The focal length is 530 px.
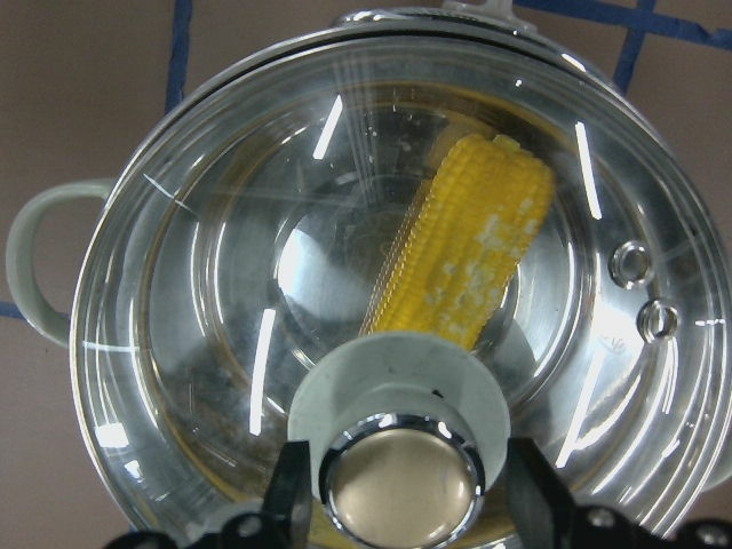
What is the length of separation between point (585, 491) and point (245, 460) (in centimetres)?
15.5

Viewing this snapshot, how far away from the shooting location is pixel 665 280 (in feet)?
0.689

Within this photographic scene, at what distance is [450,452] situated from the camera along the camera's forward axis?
13.5 centimetres

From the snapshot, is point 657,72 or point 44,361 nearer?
point 657,72

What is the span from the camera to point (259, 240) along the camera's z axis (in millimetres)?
269

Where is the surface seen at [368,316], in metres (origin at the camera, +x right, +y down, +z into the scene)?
(-0.002, 0.026, 0.298)

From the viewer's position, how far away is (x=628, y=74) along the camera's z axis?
0.948ft

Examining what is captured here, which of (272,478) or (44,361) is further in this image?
(44,361)

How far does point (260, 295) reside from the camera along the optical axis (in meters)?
0.278

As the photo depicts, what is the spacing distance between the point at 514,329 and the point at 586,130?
123 millimetres

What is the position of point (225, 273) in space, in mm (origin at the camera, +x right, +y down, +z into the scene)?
(-73, 1, 262)

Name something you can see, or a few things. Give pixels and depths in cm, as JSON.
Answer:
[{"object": "corn", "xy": [476, 264], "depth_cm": 22.5}]

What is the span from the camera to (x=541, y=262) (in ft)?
0.863

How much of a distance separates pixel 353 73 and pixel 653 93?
192 mm

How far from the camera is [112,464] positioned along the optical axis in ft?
0.656

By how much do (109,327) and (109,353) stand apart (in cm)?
1.0

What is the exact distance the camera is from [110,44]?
0.290 m

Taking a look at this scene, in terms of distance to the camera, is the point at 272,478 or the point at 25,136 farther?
the point at 25,136
